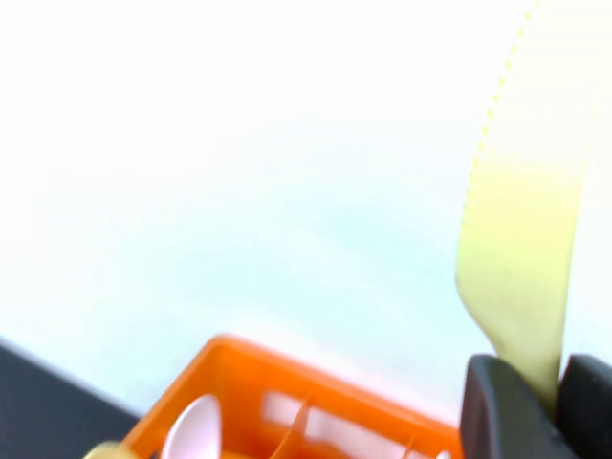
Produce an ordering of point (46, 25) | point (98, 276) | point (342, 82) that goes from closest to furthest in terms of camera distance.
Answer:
point (342, 82) → point (46, 25) → point (98, 276)

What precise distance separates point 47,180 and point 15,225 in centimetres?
6.1

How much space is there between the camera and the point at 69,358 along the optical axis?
485 mm

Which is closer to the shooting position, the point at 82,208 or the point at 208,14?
the point at 208,14

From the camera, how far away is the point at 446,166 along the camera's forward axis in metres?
0.27

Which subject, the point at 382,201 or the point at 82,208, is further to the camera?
the point at 82,208

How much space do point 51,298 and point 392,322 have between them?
27.9 centimetres

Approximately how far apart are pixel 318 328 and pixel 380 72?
158mm

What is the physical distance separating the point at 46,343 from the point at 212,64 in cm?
30.6

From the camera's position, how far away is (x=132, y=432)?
302 millimetres

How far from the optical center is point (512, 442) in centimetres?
8.3

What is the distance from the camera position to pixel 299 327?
0.36 meters

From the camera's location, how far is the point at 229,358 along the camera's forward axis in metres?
0.37

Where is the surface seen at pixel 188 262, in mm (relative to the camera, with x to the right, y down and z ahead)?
(-75, 13, 376)

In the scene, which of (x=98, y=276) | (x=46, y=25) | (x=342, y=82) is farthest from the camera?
(x=98, y=276)

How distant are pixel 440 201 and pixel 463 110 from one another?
1.81 inches

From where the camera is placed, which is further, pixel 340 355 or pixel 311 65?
pixel 340 355

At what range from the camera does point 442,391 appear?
1.097 ft

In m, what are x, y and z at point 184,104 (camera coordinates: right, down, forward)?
(-0.067, -0.076, 0.323)

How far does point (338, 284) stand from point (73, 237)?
20.1cm

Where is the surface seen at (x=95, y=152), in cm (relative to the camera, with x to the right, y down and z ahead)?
(-13.2, -5.6, 36.8)

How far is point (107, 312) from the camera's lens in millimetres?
435

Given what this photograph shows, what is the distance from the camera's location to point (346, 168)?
11.76 inches
